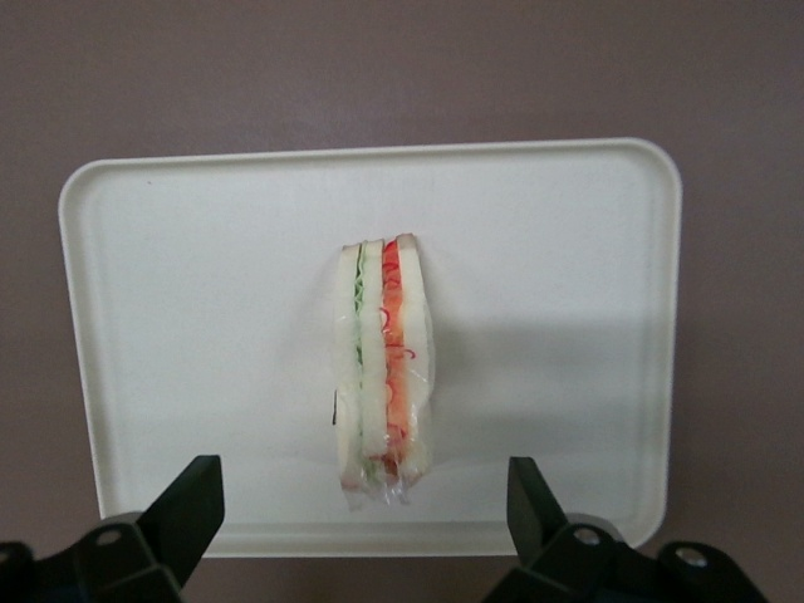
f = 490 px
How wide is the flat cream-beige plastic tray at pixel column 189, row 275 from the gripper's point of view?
10.7 inches

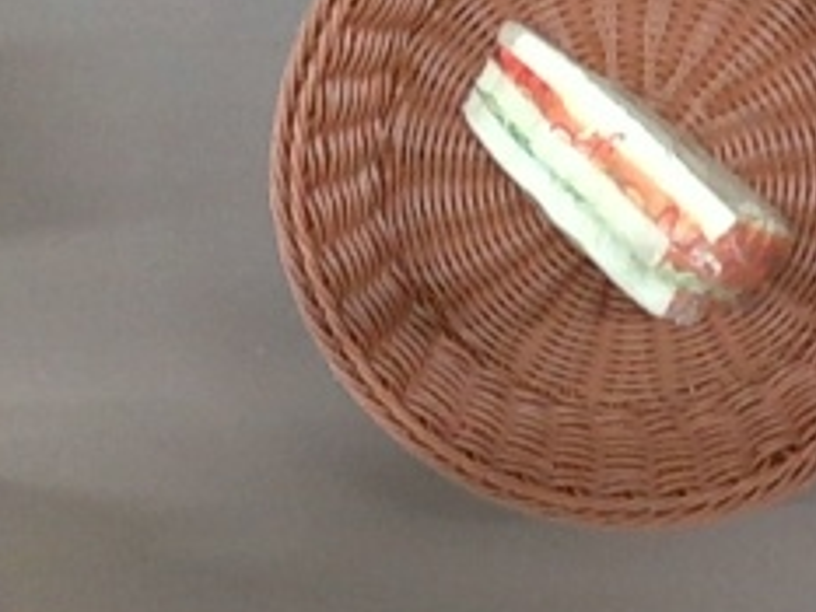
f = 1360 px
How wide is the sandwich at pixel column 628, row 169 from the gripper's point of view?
2.2 inches

